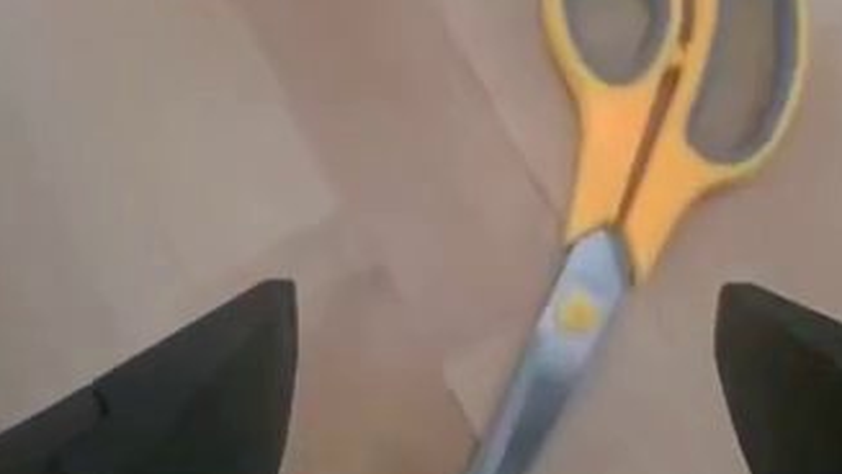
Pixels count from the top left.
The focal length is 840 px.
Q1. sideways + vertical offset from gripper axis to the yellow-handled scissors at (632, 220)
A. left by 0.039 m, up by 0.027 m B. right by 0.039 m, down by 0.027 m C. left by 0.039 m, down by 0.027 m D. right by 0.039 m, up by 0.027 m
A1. B

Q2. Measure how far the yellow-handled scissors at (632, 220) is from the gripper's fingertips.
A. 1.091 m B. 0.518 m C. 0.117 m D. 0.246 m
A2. C

